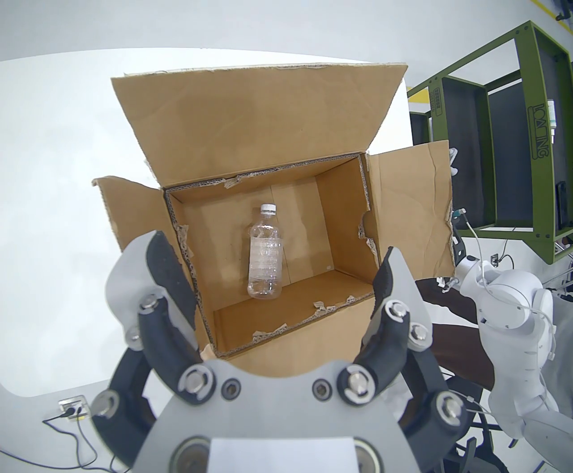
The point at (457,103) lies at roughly 0.90 metres from the camera.
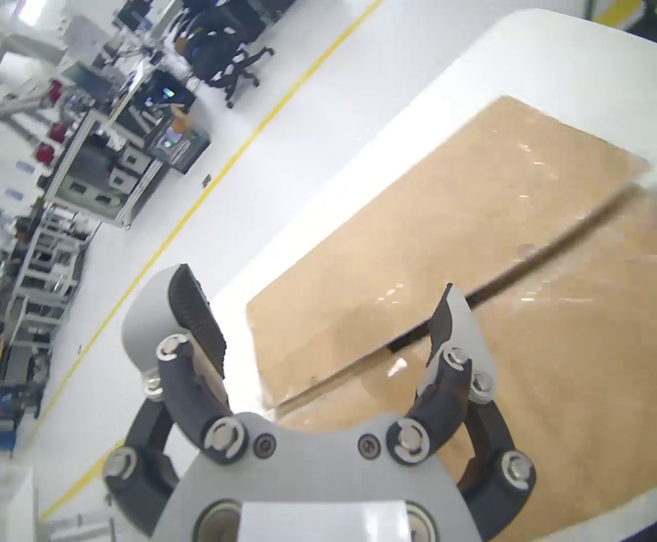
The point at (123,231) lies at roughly 3.12 metres from the camera.
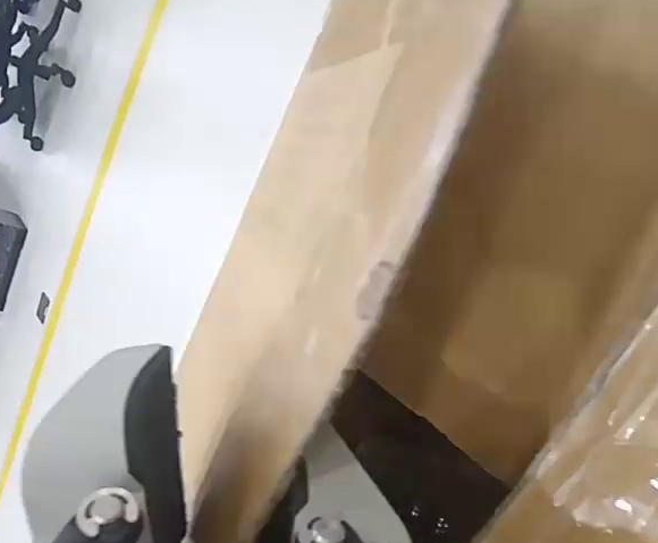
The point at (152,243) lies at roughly 1.78 metres from the camera.
